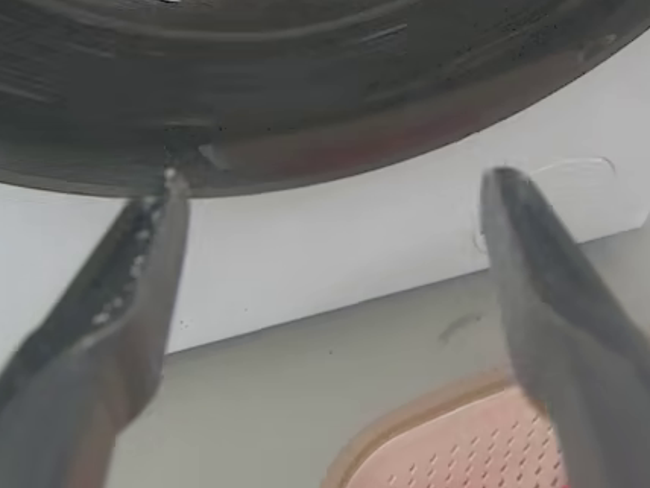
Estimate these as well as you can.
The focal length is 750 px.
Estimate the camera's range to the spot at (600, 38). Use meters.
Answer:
Looks like 0.338 meters.
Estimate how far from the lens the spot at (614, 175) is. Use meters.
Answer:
0.523 meters, roughly.
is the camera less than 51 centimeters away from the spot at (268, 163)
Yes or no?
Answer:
yes
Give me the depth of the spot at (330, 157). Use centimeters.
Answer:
Roughly 36.4 centimeters.
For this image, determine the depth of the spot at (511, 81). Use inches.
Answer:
Estimated at 13.7 inches.
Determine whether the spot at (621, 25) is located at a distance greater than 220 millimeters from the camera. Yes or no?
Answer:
yes
